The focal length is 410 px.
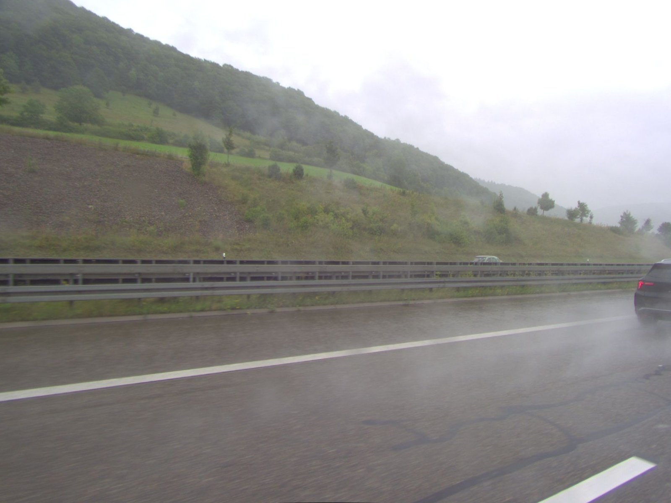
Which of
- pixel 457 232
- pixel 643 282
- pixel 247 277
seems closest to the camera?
pixel 643 282

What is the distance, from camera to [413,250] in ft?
146

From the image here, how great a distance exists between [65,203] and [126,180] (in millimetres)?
7926

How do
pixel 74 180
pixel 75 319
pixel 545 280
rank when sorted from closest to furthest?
pixel 75 319, pixel 545 280, pixel 74 180

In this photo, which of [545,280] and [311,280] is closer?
[311,280]

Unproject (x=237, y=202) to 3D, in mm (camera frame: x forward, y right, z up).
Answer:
(42197, -10011, 4813)

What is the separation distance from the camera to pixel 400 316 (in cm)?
1322

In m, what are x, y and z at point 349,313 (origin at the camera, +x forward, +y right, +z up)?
(12.42, 0.43, -1.80)

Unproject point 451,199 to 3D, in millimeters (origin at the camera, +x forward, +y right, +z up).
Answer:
(68051, 19078, 8216)

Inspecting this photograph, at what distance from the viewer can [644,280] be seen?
7793 millimetres

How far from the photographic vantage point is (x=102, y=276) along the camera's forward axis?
1053cm

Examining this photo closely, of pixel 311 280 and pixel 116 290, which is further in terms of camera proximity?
pixel 311 280

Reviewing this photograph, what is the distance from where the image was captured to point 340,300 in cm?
1203

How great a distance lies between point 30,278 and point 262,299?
18.0 ft

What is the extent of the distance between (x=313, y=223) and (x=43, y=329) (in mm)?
34275

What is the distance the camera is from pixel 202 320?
10.0 meters

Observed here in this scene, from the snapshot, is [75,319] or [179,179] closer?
[75,319]

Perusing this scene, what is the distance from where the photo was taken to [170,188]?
40742 mm

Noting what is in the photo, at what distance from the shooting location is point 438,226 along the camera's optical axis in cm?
5107

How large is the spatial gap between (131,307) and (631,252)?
1042cm

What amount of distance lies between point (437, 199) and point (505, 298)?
168 feet

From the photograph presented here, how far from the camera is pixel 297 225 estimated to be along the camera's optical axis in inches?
1566

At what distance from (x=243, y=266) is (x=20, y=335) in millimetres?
4815
